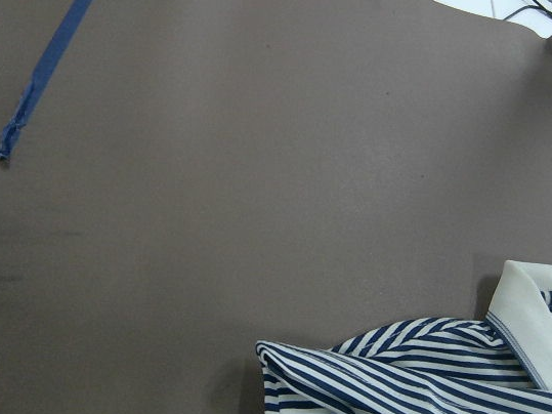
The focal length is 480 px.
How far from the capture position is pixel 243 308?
238mm

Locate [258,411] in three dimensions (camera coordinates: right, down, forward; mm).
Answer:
(-8, 93, 218)

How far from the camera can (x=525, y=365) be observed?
251 millimetres

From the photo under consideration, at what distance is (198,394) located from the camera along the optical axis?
0.703ft

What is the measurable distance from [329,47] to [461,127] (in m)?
0.11

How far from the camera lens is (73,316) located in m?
0.22

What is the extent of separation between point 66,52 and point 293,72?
142mm

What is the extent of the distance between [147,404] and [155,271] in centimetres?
6.1

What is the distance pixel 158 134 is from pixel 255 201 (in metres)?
0.07

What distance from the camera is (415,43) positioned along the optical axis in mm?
373

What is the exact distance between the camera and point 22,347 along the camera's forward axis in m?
0.20

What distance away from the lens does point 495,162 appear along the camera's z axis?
33.4 cm

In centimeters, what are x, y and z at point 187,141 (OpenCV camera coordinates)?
(-5.1, -3.8, 27.5)

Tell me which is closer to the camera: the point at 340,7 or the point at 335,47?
the point at 335,47

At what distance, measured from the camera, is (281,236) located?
10.33 inches

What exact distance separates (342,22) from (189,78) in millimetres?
138

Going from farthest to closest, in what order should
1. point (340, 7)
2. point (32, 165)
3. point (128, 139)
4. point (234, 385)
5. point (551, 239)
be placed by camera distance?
1. point (340, 7)
2. point (551, 239)
3. point (128, 139)
4. point (32, 165)
5. point (234, 385)

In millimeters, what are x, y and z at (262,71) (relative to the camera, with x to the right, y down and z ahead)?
(-9, -90, 316)

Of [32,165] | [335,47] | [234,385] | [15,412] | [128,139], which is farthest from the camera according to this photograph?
[335,47]

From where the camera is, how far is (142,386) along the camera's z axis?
210 mm

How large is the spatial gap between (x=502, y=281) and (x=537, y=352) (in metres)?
0.04

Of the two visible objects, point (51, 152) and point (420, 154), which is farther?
point (420, 154)

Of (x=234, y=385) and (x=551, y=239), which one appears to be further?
(x=551, y=239)
